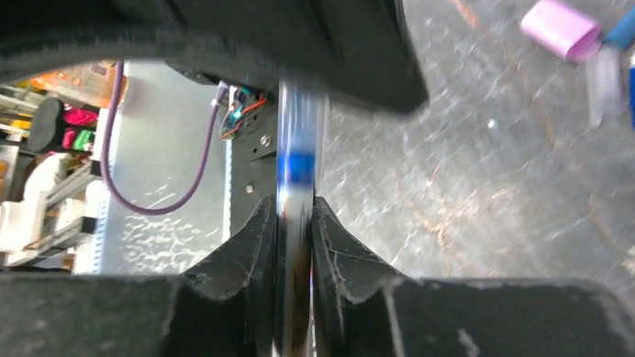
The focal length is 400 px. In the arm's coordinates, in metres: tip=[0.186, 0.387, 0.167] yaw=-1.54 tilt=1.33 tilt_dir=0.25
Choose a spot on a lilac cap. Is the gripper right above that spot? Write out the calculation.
Lilac cap: at (554, 24)
Where the gripper would land: (459, 248)
Error right in the picture: about 0.084 m
Error up in the picture: about 0.124 m
Picture right, in the arm's axes = (cos(yaw), sin(yaw)) = (cos(-1.54), sin(-1.54)) = (0.031, -1.000)
Picture up, in the arm's axes = (-sin(yaw), cos(yaw)) = (1.000, 0.031)
Move = error right * picture right + error up * picture up = 0.084 * (0.031, -1.000) + 0.124 * (1.000, 0.031) = (0.127, -0.080) m
Goal = tip + move = (0.186, 0.387) + (0.127, -0.080) = (0.313, 0.307) m
Distance to move = sqrt(0.127^2 + (-0.080)^2) = 0.150 m
Lined up (within 0.02 m)? 0.150 >= 0.02, so no
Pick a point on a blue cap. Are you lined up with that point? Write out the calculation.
Blue cap: at (627, 29)
Where the gripper would land: (459, 248)
Error right in the picture: about 0.115 m
Error up in the picture: about 0.110 m
Picture right, in the arm's axes = (cos(yaw), sin(yaw)) = (cos(-1.54), sin(-1.54)) = (0.031, -1.000)
Picture up, in the arm's axes = (-sin(yaw), cos(yaw)) = (1.000, 0.031)
Move = error right * picture right + error up * picture up = 0.115 * (0.031, -1.000) + 0.110 * (1.000, 0.031) = (0.114, -0.112) m
Goal = tip + move = (0.186, 0.387) + (0.114, -0.112) = (0.300, 0.275) m
Distance to move = sqrt(0.114^2 + (-0.112)^2) = 0.160 m
Lined up (within 0.02 m)? 0.160 >= 0.02, so no
